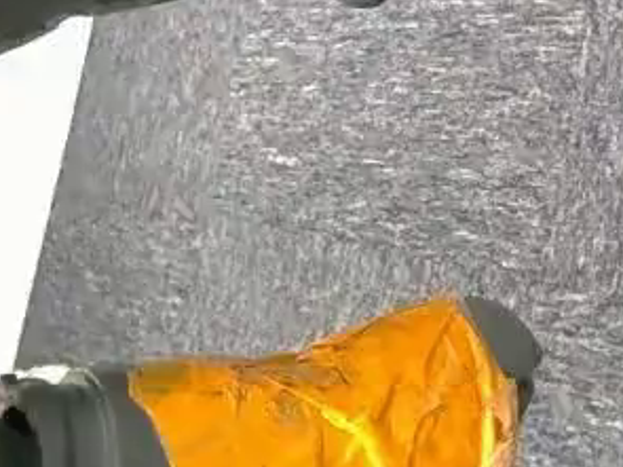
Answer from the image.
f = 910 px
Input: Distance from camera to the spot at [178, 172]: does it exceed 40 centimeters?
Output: Yes.
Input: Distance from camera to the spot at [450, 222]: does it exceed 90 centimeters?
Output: No.
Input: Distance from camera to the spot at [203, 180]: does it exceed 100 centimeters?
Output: No.
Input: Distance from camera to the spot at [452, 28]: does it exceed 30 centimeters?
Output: Yes.
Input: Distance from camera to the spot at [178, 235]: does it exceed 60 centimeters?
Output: Yes.
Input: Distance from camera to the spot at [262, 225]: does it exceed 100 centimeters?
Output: No.
